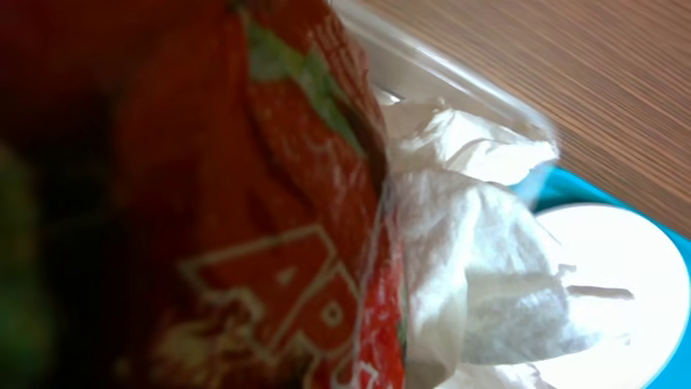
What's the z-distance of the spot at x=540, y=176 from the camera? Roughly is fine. 0.26 m
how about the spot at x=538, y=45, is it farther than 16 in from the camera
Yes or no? no
